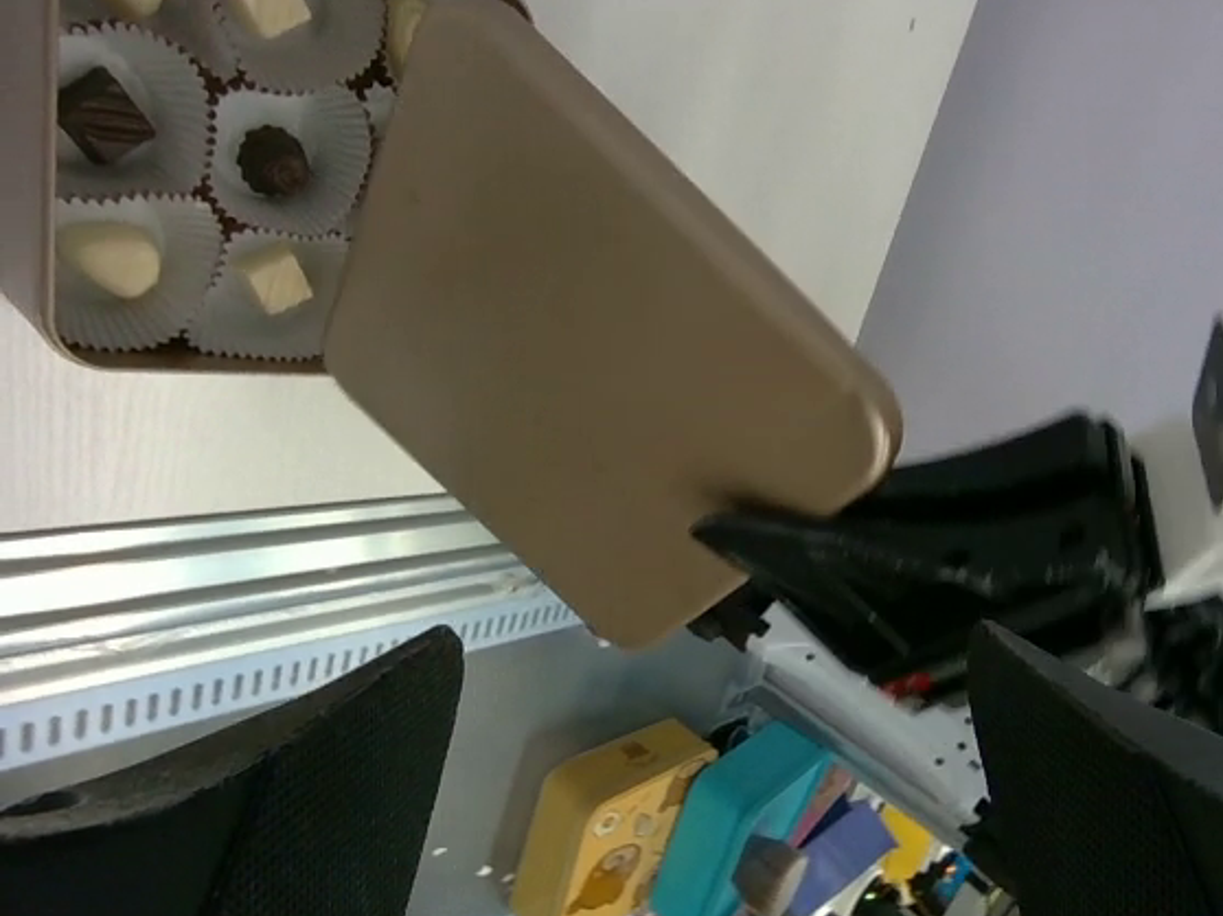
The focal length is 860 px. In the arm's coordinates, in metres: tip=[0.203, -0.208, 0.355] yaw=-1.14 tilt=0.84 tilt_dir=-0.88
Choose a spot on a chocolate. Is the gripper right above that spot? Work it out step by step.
Chocolate: at (99, 115)
Spot straight below the gripper: (86, 190)
Error right in the image ≈ 0.018 m
Error up in the image ≈ 0.022 m
Image right, in the arm's axes = (cos(yaw), sin(yaw)) = (cos(-1.14), sin(-1.14)) = (0.418, -0.909)
Image up, in the arm's axes = (-sin(yaw), cos(yaw)) = (0.909, 0.418)
Move = error right * image right + error up * image up = 0.018 * (0.418, -0.909) + 0.022 * (0.909, 0.418) = (0.028, -0.007) m
Target = tip + move = (0.203, -0.208) + (0.028, -0.007) = (0.231, -0.215) m
Length of the move = sqrt(0.028^2 + (-0.007)^2) = 0.029 m
Lined up (within 0.02 m)? 0.029 >= 0.02, so no
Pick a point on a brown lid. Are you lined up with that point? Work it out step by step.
Brown lid: at (557, 323)
Spot straight below the gripper: (86, 190)
Error right in the image ≈ 0.076 m
Error up in the image ≈ -0.022 m
Image right, in the arm's axes = (cos(yaw), sin(yaw)) = (cos(-1.14), sin(-1.14)) = (0.418, -0.909)
Image up, in the arm's axes = (-sin(yaw), cos(yaw)) = (0.909, 0.418)
Move = error right * image right + error up * image up = 0.076 * (0.418, -0.909) + (-0.022) * (0.909, 0.418) = (0.012, -0.078) m
Target = tip + move = (0.203, -0.208) + (0.012, -0.078) = (0.215, -0.286) m
Length of the move = sqrt(0.012^2 + (-0.078)^2) = 0.079 m
Lined up (within 0.02 m)? 0.079 >= 0.02, so no
